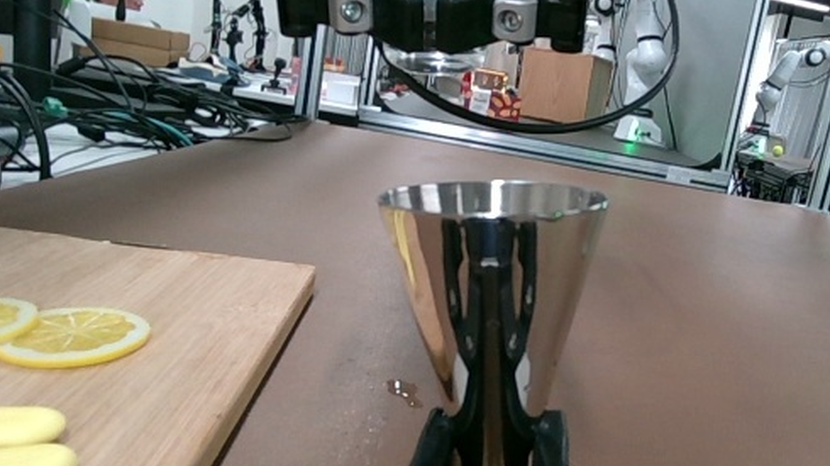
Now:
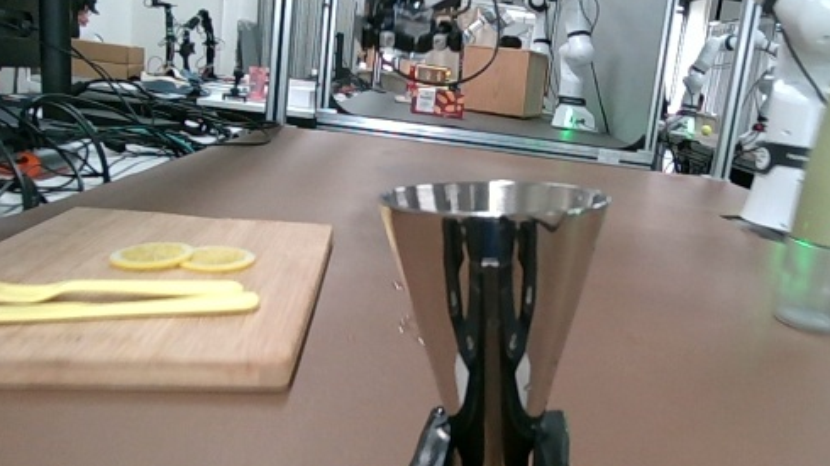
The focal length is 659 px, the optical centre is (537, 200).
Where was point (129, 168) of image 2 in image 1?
[92, 162]
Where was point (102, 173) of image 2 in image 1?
[39, 167]
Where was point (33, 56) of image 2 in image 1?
[11, 21]
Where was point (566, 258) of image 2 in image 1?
moved
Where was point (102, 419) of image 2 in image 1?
out of view
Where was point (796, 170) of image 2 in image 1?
out of view
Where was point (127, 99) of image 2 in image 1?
[123, 78]
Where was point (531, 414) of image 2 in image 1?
on the gripper
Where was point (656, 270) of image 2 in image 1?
[797, 358]
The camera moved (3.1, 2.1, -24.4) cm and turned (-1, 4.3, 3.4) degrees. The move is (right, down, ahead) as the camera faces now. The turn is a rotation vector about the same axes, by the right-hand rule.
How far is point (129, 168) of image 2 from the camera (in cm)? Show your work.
Match in image 1: (92, 162)
Lens distortion: small
Corrected for the turn = (92, 162) rotated by (1, -4.3, -3.4) degrees = (14, 177)
Parallax in x = 14 - 129 = -115 px
Pixels from centre = 14 - 537 = -523 px
Depth = (focal length * move right - pixels from centre * move ahead) / parallax = (659 * 3.1 - (-523) * (-24.4)) / (-115) = (2042.9 - 12761.2) / (-115) = -10718.3 / (-115) = 93.2 cm
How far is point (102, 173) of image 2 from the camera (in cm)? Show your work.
Match in image 1: (39, 167)
Lens distortion: small
Corrected for the turn = (39, 167) rotated by (1, -4.3, -3.4) degrees = (-45, 186)
Parallax in x = -45 - 102 = -147 px
Pixels from centre = -45 - 537 = -582 px
Depth = (focal length * move right - pixels from centre * move ahead) / parallax = (659 * 3.1 - (-582) * (-24.4)) / (-147) = (2042.9 - 14200.8) / (-147) = -12157.9 / (-147) = 82.7 cm
